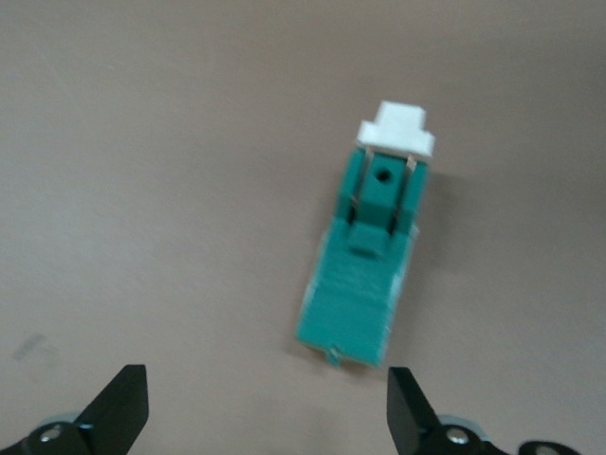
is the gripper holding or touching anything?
no, nothing

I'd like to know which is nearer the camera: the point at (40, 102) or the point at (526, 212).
point at (526, 212)

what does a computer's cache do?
It keeps recently or often used data close by so it can be read faster.

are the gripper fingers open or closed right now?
The fingers are open, with a wide gap between them.

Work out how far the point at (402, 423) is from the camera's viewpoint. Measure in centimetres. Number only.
12.8

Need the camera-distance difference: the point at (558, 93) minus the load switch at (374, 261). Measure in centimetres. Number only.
6.9

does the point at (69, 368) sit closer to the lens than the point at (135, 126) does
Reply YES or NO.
YES

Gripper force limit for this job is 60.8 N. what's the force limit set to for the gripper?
60.8 N

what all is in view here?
A teal and white plastic part on a plain beige-grey surface, plus two black gripper fingers at the bottom edge.

